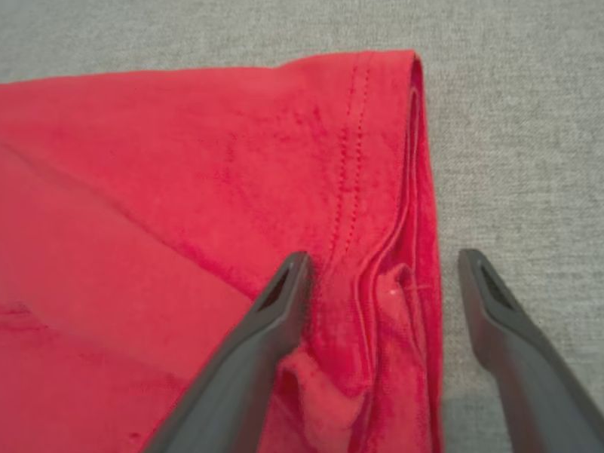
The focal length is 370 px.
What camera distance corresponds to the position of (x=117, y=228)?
12.6 centimetres

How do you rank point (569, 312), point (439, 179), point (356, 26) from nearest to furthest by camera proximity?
1. point (569, 312)
2. point (439, 179)
3. point (356, 26)

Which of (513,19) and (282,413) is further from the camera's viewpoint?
(513,19)

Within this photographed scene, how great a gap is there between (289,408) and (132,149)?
9.8 cm

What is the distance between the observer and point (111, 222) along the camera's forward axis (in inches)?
5.02

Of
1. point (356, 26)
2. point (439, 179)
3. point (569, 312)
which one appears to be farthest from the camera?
point (356, 26)

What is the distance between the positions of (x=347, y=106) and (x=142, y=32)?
11.5 centimetres

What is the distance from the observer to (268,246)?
4.30 inches

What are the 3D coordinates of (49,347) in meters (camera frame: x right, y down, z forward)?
(-0.072, 0.035, 0.119)

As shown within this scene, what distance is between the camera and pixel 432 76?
0.400ft

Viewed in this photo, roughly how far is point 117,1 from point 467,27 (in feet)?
0.540

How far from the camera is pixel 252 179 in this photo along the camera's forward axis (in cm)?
11.8

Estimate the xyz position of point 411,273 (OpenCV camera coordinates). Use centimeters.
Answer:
(2.8, 1.2, 9.3)

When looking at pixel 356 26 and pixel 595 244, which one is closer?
pixel 595 244

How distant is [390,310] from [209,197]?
0.066m

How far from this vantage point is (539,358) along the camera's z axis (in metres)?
0.064

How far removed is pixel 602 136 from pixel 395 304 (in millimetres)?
81

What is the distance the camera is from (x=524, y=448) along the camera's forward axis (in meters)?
0.059

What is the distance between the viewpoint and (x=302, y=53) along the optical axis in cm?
14.2

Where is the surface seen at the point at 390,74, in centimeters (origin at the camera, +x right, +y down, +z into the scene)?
(2.6, -4.5, 10.7)

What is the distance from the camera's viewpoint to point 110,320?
0.116m

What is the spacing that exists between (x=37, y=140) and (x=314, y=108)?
10.4cm
